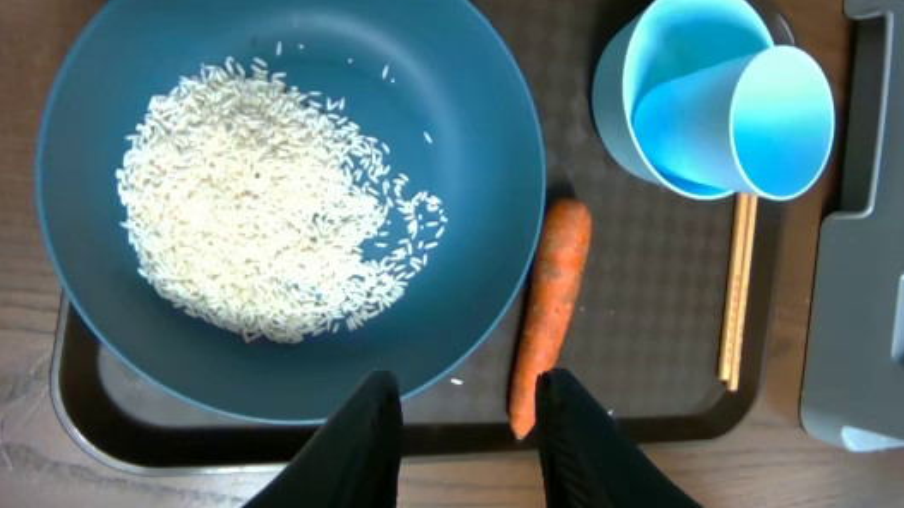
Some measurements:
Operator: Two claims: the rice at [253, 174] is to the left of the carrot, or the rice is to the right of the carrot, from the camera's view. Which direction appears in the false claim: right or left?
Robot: Right
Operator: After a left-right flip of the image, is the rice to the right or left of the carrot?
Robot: Right
